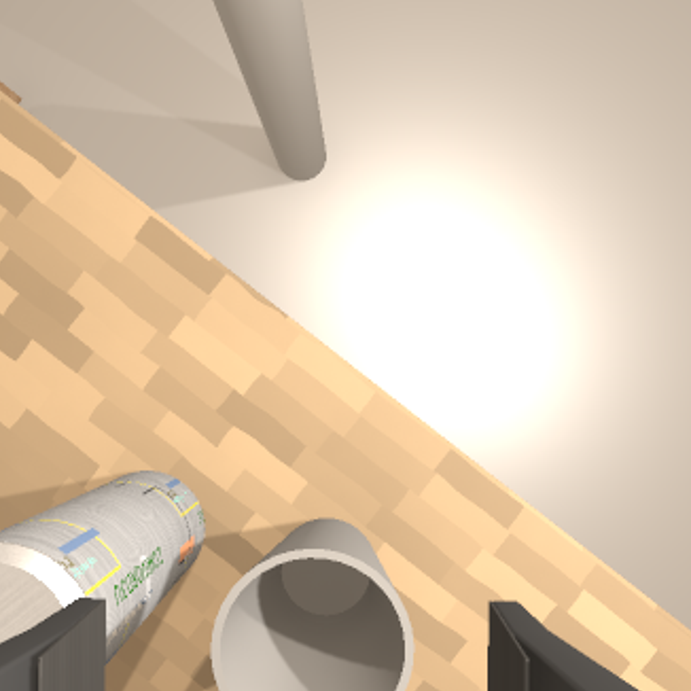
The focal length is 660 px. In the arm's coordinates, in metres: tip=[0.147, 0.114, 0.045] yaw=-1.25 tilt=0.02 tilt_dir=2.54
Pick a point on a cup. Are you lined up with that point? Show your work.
Cup: pixel (314, 641)
Spot straight below the gripper: (320, 551)
Gap right in the picture ≈ -0.005 m
Gap up in the picture ≈ -0.056 m
Picture right, in the arm's axes = (cos(yaw), sin(yaw)) = (cos(-1.25), sin(-1.25)) = (0.315, -0.949)
Picture up, in the arm's axes = (-sin(yaw), cos(yaw)) = (0.949, 0.315)
Move = gap right × picture right + gap up × picture up = -0.005 × (0.315, -0.949) + (-0.056) × (0.949, 0.315) = (-0.055, -0.013) m
New position = tip + move = (0.147, 0.114) + (-0.055, -0.013) = (0.092, 0.101) m
Length of the move = √((-0.055)² + (-0.013)²) = 0.057 m
Lined up (within 0.02 m)? 0.057 ≥ 0.02, so no
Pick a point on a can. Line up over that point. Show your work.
Can: pixel (54, 569)
Spot straight below the gripper: (320, 551)
Gap right in the picture ≈ -0.069 m
Gap up in the picture ≈ 0.006 m (as if seen from straight overhead; perspective puts the point's pixel below the landing spot)
Picture right, in the arm's axes = (cos(yaw), sin(yaw)) = (cos(-1.25), sin(-1.25)) = (0.315, -0.949)
Picture up, in the arm's axes = (-sin(yaw), cos(yaw)) = (0.949, 0.315)
Move = gap right × picture right + gap up × picture up = -0.069 × (0.315, -0.949) + 0.006 × (0.949, 0.315) = (-0.016, 0.067) m
New position = tip + move = (0.147, 0.114) + (-0.016, 0.067) = (0.131, 0.181) m
Length of the move = √((-0.016)² + 0.067²) = 0.069 m
Already lined up (within 0.02 m)? 0.069 ≥ 0.02, so no
